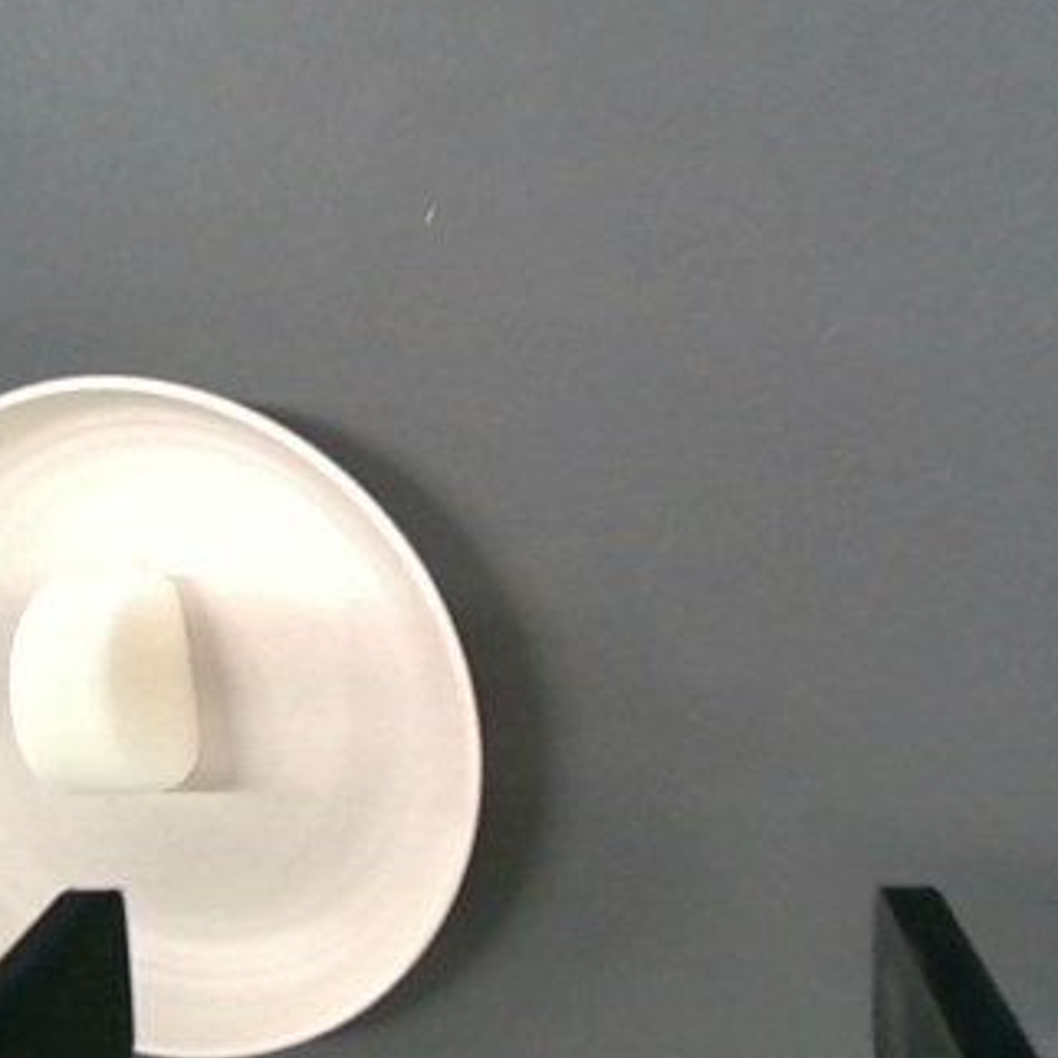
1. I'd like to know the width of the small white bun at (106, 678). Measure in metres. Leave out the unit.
0.050
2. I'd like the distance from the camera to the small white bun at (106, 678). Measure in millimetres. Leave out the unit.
330
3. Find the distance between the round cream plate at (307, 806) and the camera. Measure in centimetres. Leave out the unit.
36.8
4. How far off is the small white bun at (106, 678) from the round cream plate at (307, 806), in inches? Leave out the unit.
2.9
